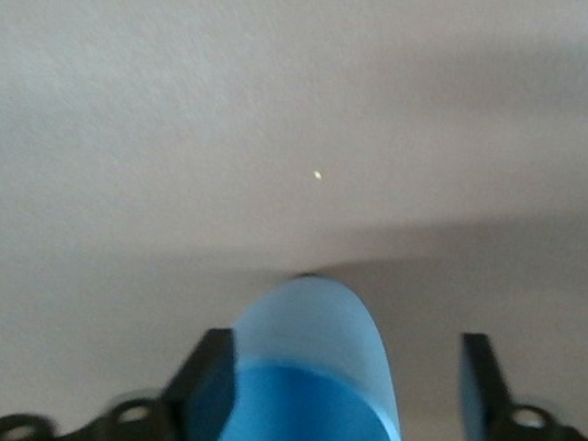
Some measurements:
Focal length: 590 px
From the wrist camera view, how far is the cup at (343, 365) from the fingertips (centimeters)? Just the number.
2.5
